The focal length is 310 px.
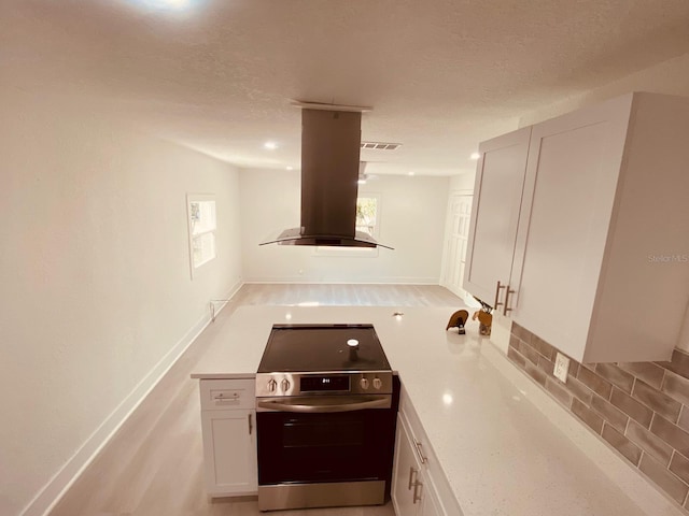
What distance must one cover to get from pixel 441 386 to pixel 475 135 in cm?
190

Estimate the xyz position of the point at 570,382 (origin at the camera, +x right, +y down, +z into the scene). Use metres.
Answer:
(1.01, 0.56, 1.36)

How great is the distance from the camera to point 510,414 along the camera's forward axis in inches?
56.6

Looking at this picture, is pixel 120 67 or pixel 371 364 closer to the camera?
pixel 120 67

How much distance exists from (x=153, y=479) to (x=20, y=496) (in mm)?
621

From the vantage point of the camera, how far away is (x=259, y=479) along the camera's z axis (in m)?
1.74

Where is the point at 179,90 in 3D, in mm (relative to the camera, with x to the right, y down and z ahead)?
(-842, -853, 1557)

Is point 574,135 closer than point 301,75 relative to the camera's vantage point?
Yes

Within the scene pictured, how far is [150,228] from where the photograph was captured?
289cm

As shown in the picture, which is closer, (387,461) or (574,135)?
(574,135)

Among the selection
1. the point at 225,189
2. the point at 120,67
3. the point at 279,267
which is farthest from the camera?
the point at 279,267

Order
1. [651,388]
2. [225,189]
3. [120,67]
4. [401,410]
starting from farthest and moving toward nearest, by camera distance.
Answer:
[225,189] > [401,410] > [120,67] > [651,388]

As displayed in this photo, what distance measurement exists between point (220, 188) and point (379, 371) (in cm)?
435

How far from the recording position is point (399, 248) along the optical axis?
21.8ft

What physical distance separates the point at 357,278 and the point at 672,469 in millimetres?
5774

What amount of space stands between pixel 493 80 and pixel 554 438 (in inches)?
60.7

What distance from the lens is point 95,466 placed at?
206cm

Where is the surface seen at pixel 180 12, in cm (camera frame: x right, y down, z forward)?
(-45, -68, 84)

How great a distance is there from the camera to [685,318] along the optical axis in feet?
3.17

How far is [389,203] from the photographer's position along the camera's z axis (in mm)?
6477

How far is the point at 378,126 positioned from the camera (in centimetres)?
218

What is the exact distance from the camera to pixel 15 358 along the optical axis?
1568 millimetres

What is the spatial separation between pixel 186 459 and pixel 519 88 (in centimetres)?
297
